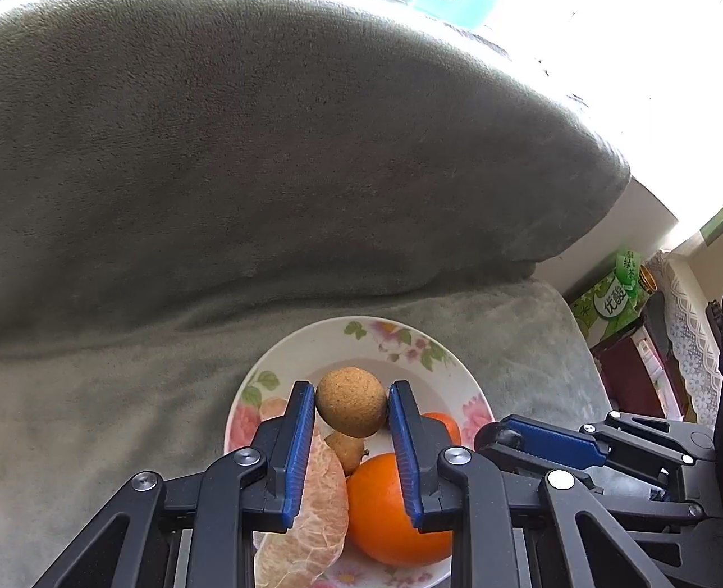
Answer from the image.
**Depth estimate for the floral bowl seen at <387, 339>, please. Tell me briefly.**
Somewhere near 9.0 inches.

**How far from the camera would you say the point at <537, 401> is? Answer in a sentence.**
The point at <537, 401> sits about 11.3 inches away.

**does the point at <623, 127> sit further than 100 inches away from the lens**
no

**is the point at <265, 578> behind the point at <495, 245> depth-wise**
no

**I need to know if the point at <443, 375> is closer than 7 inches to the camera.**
no

